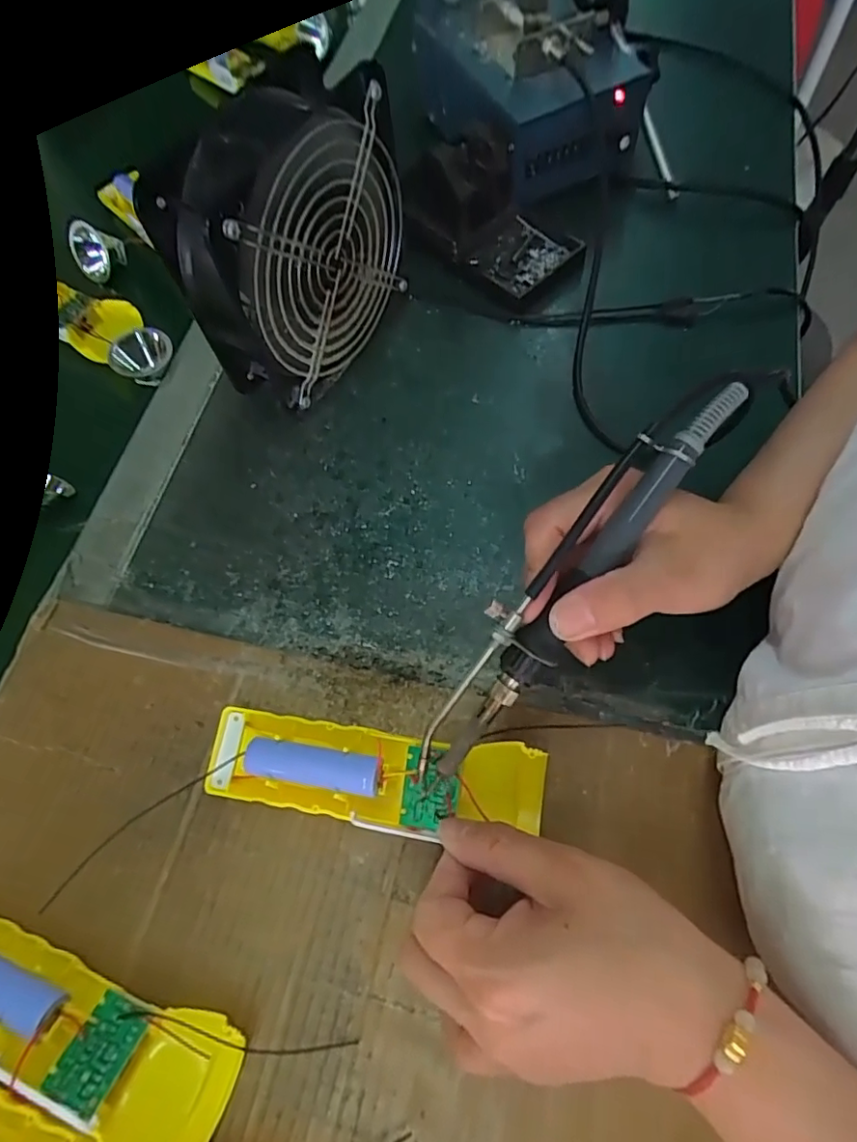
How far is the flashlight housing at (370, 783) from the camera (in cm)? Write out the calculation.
Opposite edges: (208, 758), (543, 801)
Actual size parallel to the image plane ≈ 15.7 cm
Size in pixels = √((543 - 208)² + (801 - 758)²) = 338 px
Focal length ≈ 570 px
Depth = focal length × actual size / size in pixels = 570 × 15.7 / 338 = 26.5 cm
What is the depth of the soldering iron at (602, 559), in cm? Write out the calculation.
Opposite edges: (723, 387), (425, 790)
Actual size parallel to the image plane ≈ 20.4 cm
Size in pixels = √((723 - 425)² + (790 - 387)²) = 501 px
Depth = focal length × actual size / size in pixels = 570 × 20.4 / 501 = 23.2 cm
